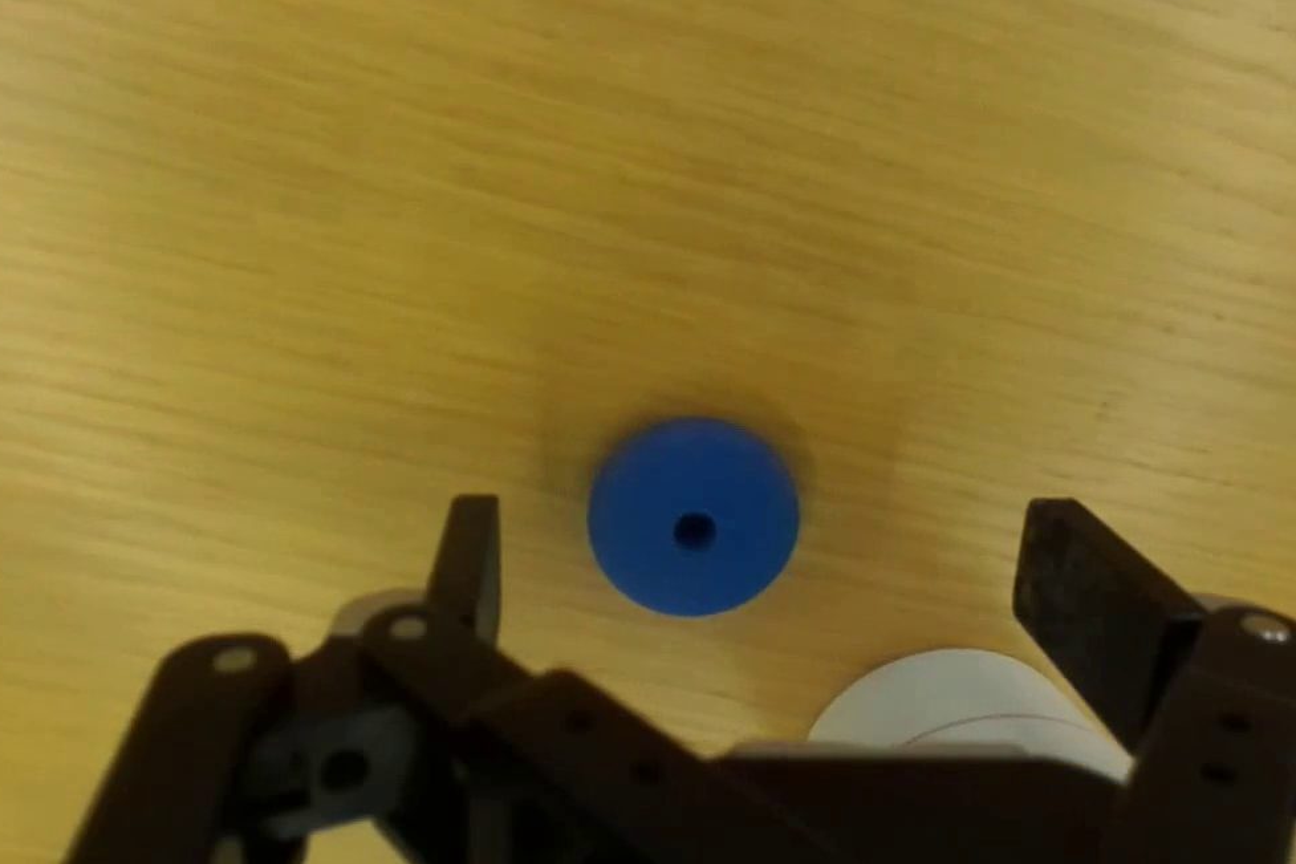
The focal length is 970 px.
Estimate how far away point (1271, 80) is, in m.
0.160
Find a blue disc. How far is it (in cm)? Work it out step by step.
Location: (690, 502)
Opposite edges: (588, 517), (799, 517)
Span in the image = 799 - 588 = 211 px
Actual span ≈ 3.8 cm
Distance = focal length × actual span / span in the image = 970 × 3.8 / 211 = 17.5 cm
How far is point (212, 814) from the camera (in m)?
0.085
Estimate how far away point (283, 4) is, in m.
0.151
